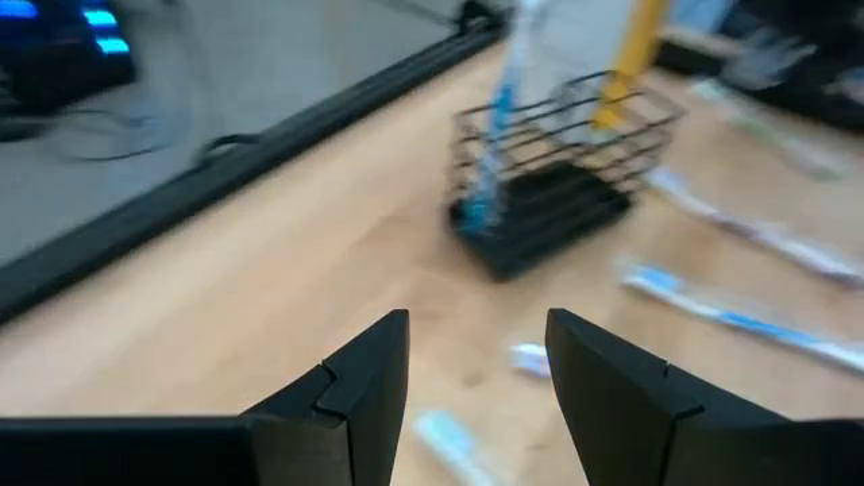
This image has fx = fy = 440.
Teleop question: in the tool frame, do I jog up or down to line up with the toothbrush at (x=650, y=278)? down
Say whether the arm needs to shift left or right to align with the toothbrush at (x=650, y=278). right
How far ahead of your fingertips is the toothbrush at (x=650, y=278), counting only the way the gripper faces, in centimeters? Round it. 20cm
